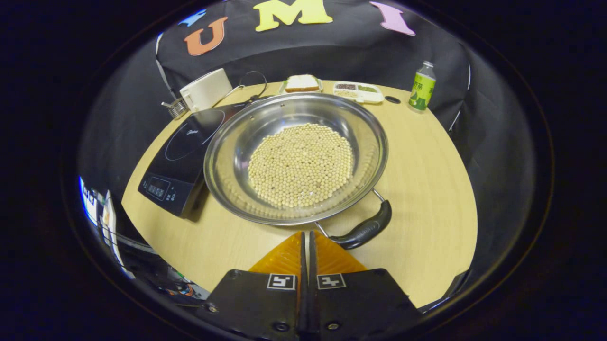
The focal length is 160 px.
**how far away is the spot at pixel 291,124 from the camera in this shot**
I'd say 29.4 cm.

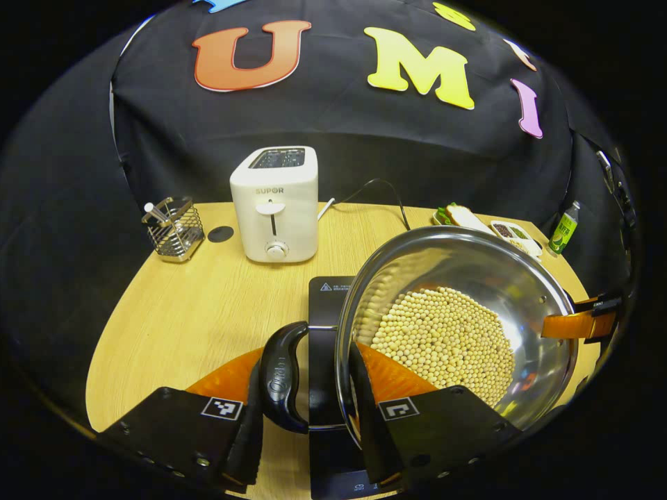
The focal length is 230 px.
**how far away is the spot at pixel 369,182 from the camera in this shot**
I'd say 56.5 cm.

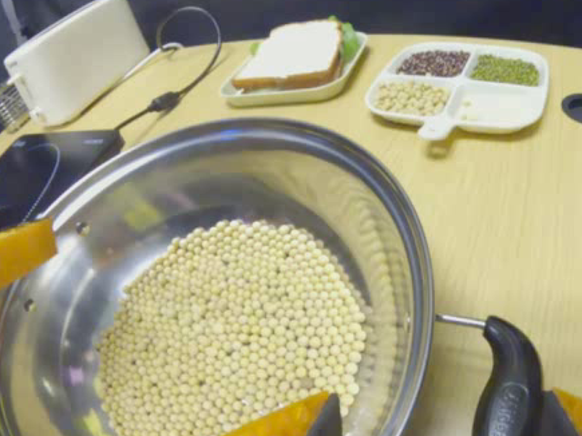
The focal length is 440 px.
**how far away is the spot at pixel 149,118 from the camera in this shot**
I'd say 53.0 cm.

